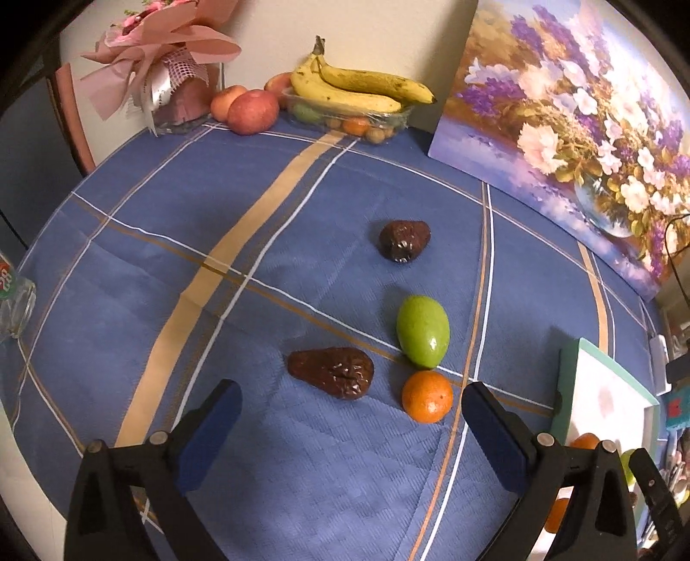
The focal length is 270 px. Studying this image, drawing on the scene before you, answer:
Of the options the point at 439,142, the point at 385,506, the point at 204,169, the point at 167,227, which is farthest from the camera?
the point at 439,142

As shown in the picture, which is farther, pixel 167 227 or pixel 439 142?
pixel 439 142

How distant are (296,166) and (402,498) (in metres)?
0.328

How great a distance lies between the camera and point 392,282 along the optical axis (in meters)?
0.214

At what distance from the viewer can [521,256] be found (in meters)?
0.252

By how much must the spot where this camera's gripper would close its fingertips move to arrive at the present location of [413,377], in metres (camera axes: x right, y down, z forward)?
(0.041, 0.012, 0.030)

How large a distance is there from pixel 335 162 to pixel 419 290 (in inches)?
7.27

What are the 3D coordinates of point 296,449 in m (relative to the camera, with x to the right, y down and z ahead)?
(-0.033, 0.092, 0.148)

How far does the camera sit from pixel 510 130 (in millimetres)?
249

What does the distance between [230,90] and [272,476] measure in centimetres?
48.2

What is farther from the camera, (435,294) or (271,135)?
(271,135)

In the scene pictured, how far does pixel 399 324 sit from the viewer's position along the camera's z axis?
0.178 m

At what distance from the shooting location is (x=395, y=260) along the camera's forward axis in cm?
21.5

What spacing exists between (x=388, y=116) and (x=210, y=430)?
0.363 metres

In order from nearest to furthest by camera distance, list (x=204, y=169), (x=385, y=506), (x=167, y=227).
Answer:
1. (x=385, y=506)
2. (x=167, y=227)
3. (x=204, y=169)

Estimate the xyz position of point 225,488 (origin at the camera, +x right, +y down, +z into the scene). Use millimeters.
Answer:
(-80, 120, 127)

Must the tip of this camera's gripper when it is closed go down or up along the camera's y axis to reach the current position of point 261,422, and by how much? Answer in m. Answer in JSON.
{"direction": "down", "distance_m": 0.042}

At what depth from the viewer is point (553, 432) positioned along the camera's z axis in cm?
16.0

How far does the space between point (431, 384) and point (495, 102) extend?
34.9 centimetres

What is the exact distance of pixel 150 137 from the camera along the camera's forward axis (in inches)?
11.78

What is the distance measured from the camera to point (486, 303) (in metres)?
0.217

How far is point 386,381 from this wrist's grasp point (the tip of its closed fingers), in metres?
0.056

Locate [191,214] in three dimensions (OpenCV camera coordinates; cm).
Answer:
(-15.9, -8.9, 22.2)

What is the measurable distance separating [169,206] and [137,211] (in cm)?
4.9

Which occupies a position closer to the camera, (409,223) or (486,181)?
(409,223)

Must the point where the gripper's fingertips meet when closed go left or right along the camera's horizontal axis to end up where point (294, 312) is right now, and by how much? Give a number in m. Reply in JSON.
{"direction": "left", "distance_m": 0.039}

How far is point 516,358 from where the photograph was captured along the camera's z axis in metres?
0.197
